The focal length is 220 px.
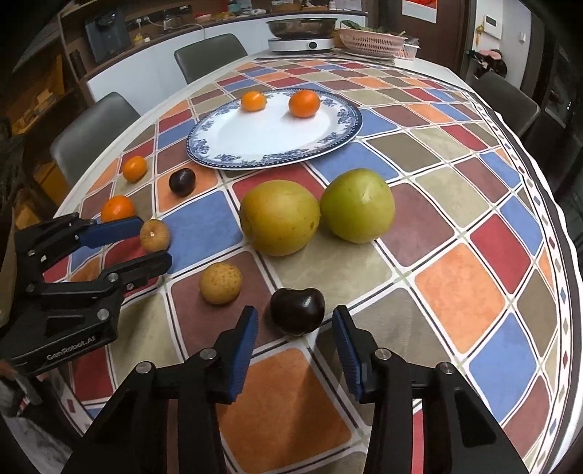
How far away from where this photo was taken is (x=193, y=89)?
426 mm

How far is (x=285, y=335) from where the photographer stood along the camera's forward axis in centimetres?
12.7

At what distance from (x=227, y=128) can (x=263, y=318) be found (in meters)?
0.247

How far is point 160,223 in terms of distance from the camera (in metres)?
0.156

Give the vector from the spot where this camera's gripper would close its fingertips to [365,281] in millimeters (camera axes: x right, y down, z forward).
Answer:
(45, -17, 11)

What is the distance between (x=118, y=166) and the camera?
26.6 cm

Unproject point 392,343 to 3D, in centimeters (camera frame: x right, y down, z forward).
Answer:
(5.8, 5.5, 11.8)

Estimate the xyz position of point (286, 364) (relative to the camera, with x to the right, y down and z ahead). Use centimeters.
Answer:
(-0.5, 6.5, 11.8)

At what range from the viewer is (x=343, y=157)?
0.206 meters

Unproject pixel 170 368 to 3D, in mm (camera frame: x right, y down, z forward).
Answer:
(-48, 46, 69)

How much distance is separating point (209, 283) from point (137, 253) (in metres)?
0.104

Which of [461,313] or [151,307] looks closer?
[461,313]

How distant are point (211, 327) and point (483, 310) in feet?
0.633

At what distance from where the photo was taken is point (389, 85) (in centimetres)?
33.9

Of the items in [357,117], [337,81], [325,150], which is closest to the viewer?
[325,150]

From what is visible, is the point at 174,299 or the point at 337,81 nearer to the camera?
the point at 174,299

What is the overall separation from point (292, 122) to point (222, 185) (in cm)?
12.6

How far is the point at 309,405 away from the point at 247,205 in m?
0.121

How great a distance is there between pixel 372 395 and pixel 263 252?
3.99 inches

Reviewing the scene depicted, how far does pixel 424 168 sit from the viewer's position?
0.194 metres

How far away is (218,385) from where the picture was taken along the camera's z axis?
0.208ft

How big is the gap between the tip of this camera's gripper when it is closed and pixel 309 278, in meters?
0.026

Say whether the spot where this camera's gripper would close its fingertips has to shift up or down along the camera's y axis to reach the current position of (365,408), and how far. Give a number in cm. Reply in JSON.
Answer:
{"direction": "down", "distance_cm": 5.2}

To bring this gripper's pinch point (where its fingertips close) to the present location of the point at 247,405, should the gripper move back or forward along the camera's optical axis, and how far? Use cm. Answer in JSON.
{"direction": "back", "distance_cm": 2.4}

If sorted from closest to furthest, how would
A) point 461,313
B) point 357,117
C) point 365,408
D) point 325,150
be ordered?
1. point 365,408
2. point 461,313
3. point 325,150
4. point 357,117

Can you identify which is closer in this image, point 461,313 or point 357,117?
point 461,313

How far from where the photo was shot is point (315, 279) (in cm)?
14.4
